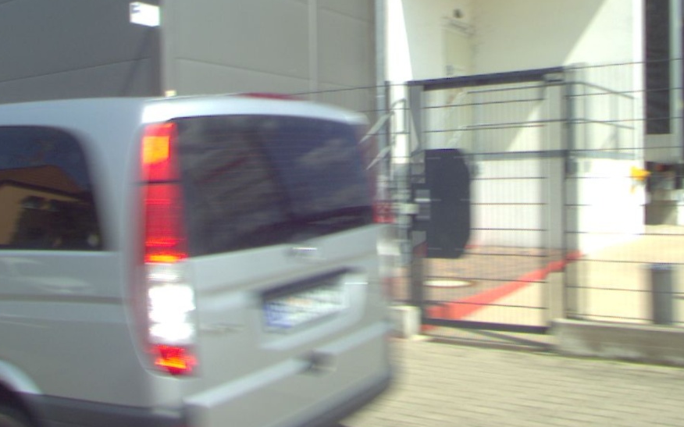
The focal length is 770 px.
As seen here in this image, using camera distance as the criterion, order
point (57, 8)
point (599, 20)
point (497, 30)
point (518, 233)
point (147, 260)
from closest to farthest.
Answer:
point (147, 260)
point (57, 8)
point (518, 233)
point (599, 20)
point (497, 30)

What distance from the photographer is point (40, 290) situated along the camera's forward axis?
2.99 metres

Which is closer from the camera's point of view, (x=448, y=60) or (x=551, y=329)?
(x=551, y=329)

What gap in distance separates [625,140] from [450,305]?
7.52 meters

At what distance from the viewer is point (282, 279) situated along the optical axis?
3.22 meters

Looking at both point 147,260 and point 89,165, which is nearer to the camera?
point 147,260

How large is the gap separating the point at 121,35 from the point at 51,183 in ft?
12.9

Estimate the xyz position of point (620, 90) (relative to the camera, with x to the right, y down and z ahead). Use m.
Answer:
(4.67, -1.99, 12.88)

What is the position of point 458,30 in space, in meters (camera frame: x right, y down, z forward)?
(2.12, -3.21, 13.97)

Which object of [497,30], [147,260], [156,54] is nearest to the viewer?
[147,260]

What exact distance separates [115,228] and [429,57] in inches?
424

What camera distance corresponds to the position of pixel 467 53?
14235 millimetres

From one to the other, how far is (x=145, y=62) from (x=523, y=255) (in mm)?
5462

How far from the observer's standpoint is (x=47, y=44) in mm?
9536

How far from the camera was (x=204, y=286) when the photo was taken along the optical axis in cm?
287

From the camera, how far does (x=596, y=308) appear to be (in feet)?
24.8

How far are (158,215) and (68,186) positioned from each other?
2.89 meters

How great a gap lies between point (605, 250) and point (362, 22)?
4.84 m

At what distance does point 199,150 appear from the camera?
2.88 meters

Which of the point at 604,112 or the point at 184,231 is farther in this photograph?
the point at 604,112

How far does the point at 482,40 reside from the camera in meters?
14.3

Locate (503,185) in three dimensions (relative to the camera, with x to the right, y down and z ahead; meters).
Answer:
(2.31, -0.40, 11.05)

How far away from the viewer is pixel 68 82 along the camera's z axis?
933 cm
